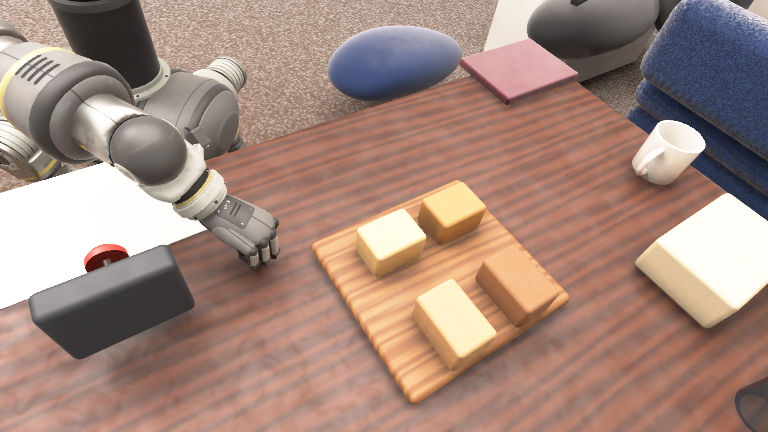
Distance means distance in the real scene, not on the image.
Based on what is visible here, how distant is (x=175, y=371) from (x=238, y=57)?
191.7cm

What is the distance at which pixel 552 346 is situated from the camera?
1.959ft

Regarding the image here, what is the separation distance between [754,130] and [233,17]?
2273 millimetres

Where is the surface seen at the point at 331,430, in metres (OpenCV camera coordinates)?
(-0.059, 0.242, 0.504)

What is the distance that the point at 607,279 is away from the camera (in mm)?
675

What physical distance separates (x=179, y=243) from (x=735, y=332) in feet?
2.64

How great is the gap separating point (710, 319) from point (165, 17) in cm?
255.7

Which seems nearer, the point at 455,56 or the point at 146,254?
the point at 146,254

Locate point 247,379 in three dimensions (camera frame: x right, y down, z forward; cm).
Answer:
(-16.1, 19.3, 52.9)

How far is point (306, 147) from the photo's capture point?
0.78 metres

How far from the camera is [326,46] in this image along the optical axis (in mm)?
2275

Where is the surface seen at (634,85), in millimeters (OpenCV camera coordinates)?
(1321, -688, 2361)

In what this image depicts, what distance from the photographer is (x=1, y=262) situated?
22.96 inches

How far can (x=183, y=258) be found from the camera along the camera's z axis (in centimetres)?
61.9

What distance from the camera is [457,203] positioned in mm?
646

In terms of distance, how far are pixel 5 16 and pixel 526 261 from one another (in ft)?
8.92

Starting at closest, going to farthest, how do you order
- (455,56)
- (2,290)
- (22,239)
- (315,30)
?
(2,290) < (22,239) < (455,56) < (315,30)

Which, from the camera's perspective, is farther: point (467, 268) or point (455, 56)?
point (455, 56)

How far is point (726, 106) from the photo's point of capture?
1.25m

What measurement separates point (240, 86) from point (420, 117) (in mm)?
646

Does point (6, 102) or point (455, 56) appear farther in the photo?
point (455, 56)

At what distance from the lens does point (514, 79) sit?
3.118ft

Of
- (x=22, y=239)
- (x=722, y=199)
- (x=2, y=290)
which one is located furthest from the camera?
(x=722, y=199)
